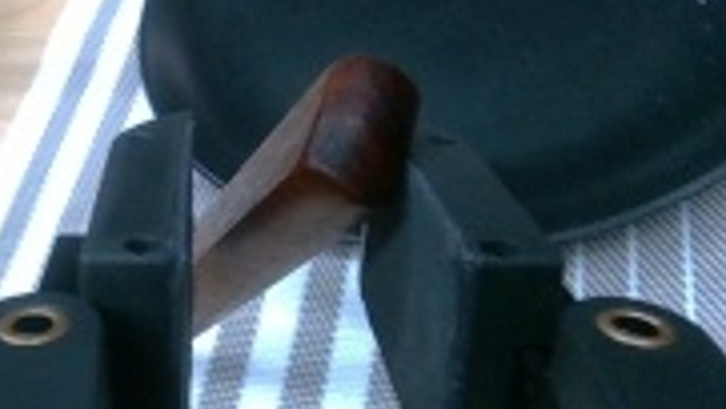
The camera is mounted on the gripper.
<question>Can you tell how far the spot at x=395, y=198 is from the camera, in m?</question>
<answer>0.10 metres.</answer>
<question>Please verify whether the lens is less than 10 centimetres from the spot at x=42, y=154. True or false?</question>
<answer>False.</answer>
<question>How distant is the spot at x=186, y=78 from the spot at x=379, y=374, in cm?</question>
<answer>12 centimetres.</answer>
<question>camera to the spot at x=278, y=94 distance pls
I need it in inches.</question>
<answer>11 inches.</answer>
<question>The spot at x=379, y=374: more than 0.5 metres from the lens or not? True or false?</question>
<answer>False.</answer>
